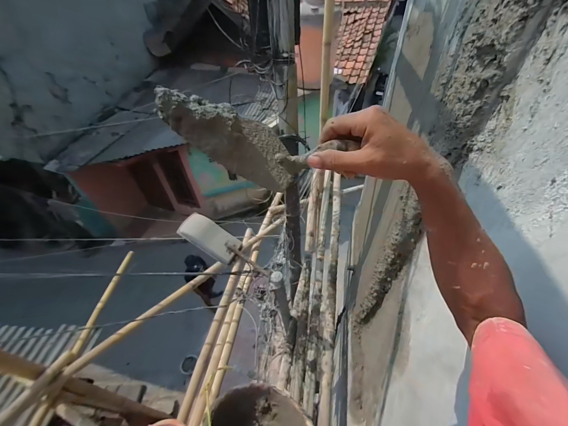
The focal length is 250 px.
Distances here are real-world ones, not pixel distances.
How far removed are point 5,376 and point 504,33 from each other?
8.007 ft

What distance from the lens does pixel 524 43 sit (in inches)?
15.99

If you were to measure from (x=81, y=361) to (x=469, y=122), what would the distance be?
186.7 cm

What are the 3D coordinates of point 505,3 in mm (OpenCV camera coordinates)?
(364, -344, 411)

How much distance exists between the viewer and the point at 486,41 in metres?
0.442

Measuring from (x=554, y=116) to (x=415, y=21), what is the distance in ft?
3.132

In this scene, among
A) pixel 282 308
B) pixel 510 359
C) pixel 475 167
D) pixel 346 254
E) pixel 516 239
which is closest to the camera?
pixel 510 359

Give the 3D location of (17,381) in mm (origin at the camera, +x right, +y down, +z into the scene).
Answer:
(-1489, 941, 1396)

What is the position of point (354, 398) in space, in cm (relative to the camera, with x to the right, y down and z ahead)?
(33.9, 89.0, 119.7)

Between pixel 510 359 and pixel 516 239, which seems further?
pixel 516 239

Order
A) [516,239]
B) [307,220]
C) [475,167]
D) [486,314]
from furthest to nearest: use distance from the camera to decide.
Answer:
[307,220], [475,167], [516,239], [486,314]

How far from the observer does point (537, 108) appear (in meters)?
0.382

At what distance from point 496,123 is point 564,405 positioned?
46.0cm

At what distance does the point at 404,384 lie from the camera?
2.403ft

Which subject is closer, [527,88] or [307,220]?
[527,88]

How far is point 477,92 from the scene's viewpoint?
1.584 ft

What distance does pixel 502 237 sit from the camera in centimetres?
41.9

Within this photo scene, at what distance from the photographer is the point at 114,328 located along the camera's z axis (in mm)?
1699

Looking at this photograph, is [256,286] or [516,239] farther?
[256,286]

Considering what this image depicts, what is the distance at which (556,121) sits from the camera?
34.6 cm

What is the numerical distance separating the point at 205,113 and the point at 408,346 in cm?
84.3

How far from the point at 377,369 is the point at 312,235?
950mm

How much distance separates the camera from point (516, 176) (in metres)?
0.409
